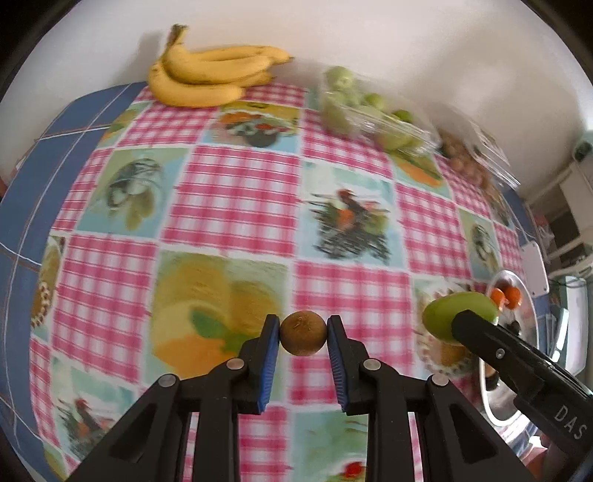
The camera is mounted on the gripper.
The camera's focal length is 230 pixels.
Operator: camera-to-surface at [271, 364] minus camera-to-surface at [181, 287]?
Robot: -78 millimetres
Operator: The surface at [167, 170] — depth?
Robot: 200 millimetres
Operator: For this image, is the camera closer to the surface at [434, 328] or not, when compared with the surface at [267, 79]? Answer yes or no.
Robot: yes
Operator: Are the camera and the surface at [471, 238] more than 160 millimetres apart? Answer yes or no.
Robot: yes
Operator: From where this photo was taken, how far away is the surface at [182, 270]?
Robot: 173 millimetres
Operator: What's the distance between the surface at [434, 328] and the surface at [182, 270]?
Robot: 190 millimetres
